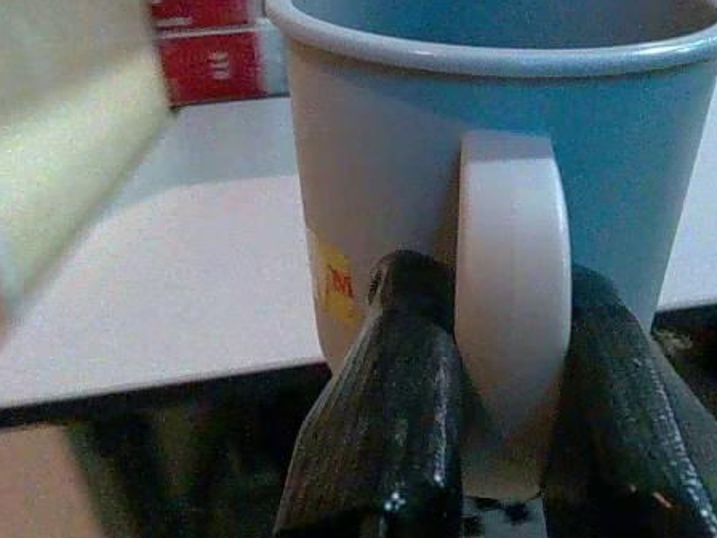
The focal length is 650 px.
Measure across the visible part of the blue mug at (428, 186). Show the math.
True span ≈ 7.1 cm
Edges: (297, 144), (665, 264)
Span in pixels = √((665 − 297)² + (264 − 144)²) = 387 px
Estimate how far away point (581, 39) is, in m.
0.147
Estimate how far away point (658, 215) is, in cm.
11.1
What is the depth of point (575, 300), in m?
0.078
